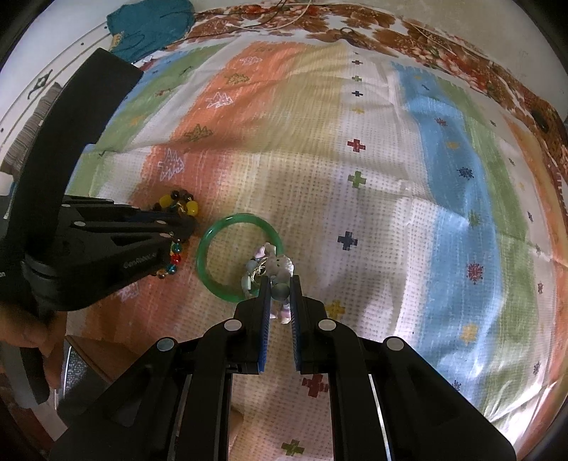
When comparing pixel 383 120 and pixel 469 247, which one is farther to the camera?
pixel 383 120

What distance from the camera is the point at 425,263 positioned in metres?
0.158

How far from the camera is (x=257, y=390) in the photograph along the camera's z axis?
0.432 ft

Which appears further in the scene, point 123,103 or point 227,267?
point 123,103

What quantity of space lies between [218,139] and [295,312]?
21.3 centimetres

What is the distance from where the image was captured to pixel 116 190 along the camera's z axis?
0.677ft

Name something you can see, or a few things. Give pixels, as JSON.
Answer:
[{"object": "beaded bracelet", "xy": [177, 202]}, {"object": "pale stone bracelet", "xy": [280, 264]}, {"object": "teal garment", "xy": [149, 25]}]

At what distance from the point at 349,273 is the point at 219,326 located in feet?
0.375

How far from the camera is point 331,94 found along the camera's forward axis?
25.2 centimetres

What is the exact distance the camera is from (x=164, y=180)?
0.208 m

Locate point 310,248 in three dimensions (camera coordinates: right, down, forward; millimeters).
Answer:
(21, 13, 173)

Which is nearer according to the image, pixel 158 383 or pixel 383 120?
pixel 158 383

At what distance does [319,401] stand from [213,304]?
0.365ft

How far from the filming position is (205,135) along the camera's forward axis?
0.235 metres

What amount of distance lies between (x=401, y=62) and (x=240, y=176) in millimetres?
465

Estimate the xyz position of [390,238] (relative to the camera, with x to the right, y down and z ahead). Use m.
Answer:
(0.089, 0.005, 0.166)

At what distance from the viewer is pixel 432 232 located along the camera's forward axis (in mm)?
166

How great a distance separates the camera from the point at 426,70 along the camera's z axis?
31.3 centimetres
